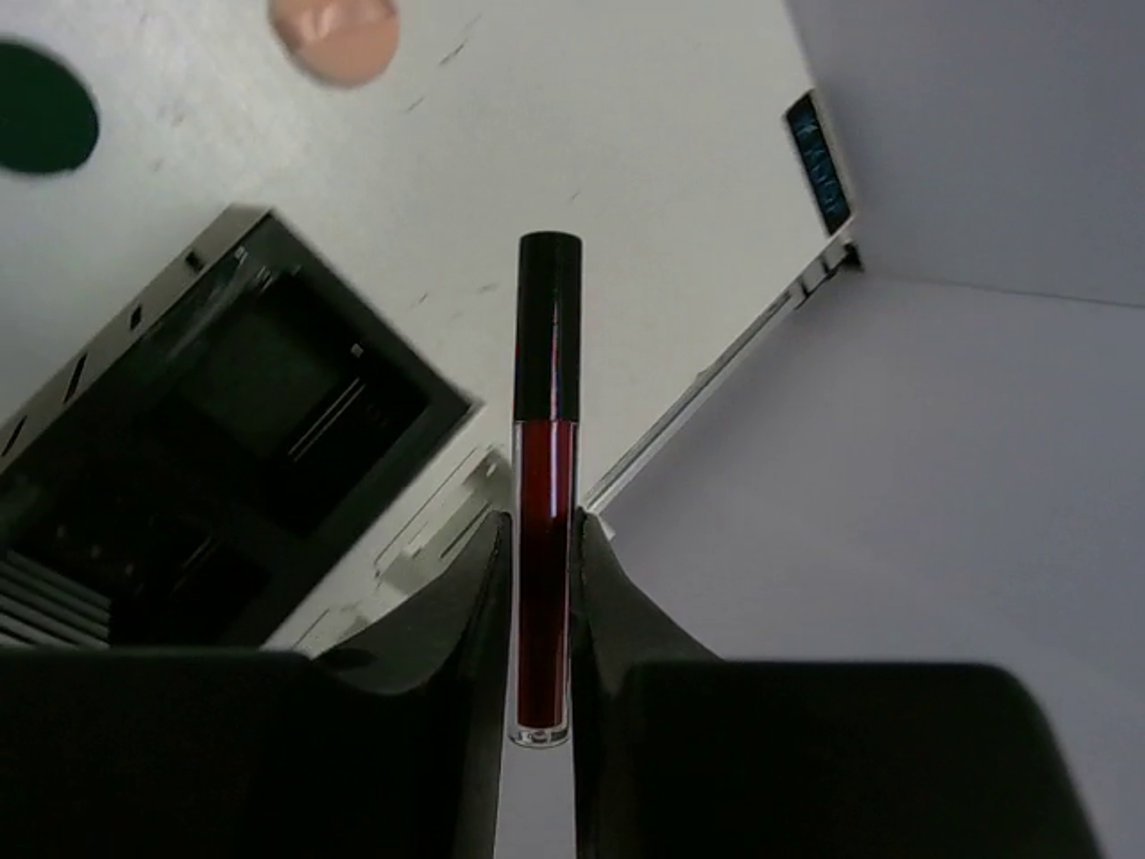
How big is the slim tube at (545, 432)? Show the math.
Physical size: about 9.6 cm
Opposite edges: (541, 747), (549, 233)
Size in the image = sqrt((549 - 541)^2 + (747 - 233)^2) = 514 px
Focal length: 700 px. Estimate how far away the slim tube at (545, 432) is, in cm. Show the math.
Distance = focal length * physical size / size in the image = 700 * 9.6 / 514 = 13.1 cm
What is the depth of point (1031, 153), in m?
0.426
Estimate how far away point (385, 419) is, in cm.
29.6
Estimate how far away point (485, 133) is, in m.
0.397
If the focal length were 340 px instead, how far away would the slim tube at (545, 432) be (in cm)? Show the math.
Distance = focal length * physical size / size in the image = 340 * 9.6 / 514 = 6.4 cm
